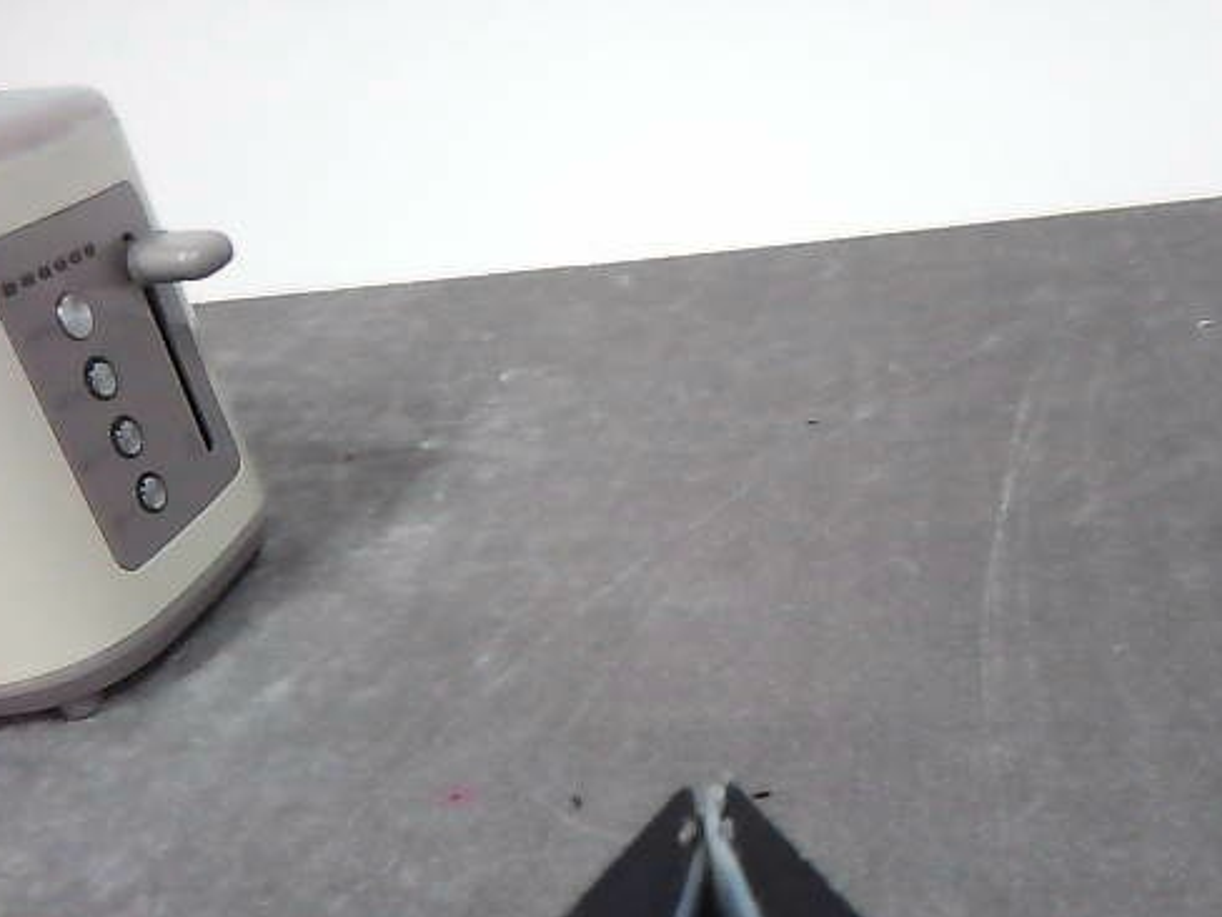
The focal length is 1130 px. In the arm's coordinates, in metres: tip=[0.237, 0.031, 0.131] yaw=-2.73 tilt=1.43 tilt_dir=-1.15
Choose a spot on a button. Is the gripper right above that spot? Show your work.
Button: at (76, 316)
Where the gripper would land: below the image
Offset right in the image ~ -0.198 m
Offset up in the image ~ 0.259 m
Image right, in the arm's axes = (cos(yaw), sin(yaw)) = (cos(-2.73), sin(-2.73)) = (-0.916, -0.400)
Image up, in the arm's axes = (-sin(yaw), cos(yaw)) = (0.400, -0.916)
Move = offset right * image right + offset up * image up = -0.198 * (-0.916, -0.400) + 0.259 * (0.400, -0.916) = (0.285, -0.158) m
Goal = tip + move = (0.237, 0.031) + (0.285, -0.158) = (0.522, -0.127) m
Length of the move = sqrt(0.285**2 + (-0.158)**2) = 0.326 m
Lined up (within 0.02 m)? 0.326 >= 0.02, so no
